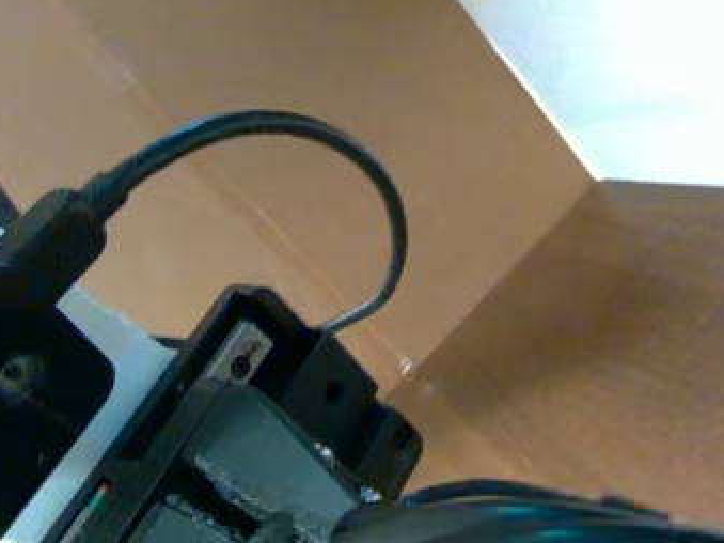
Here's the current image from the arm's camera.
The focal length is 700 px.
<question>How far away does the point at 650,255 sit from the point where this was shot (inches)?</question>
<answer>33.5 inches</answer>
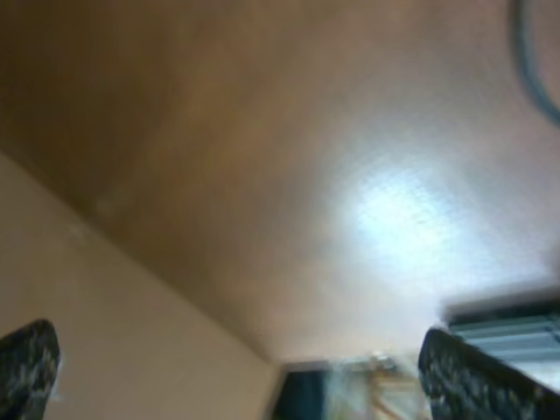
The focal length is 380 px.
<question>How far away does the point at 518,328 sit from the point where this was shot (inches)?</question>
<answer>12.9 inches</answer>
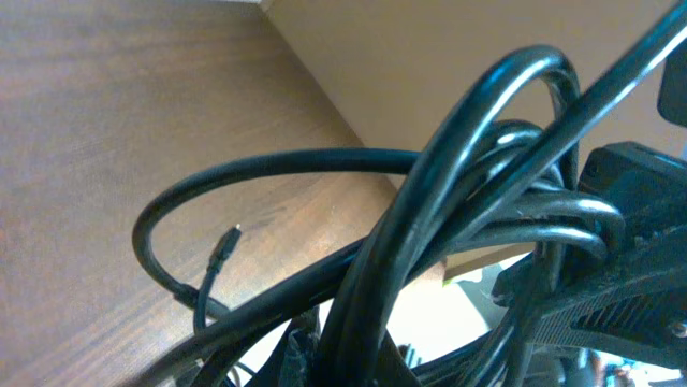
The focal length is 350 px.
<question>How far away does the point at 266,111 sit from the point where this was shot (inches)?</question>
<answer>25.7 inches</answer>
